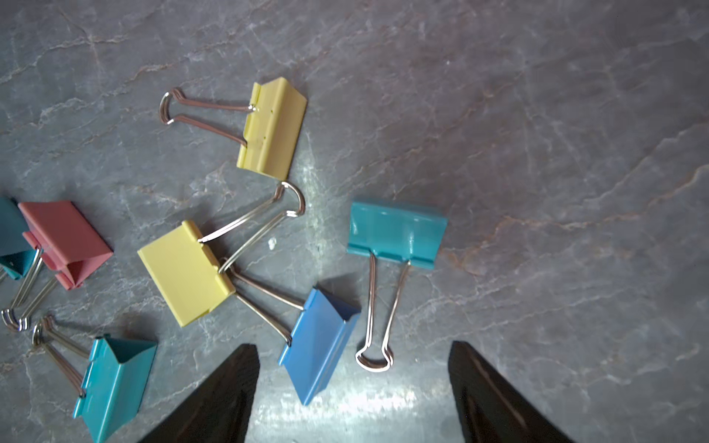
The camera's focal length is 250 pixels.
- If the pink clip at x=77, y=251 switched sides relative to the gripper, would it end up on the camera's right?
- yes
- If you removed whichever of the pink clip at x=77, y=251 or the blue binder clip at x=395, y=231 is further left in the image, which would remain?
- the blue binder clip
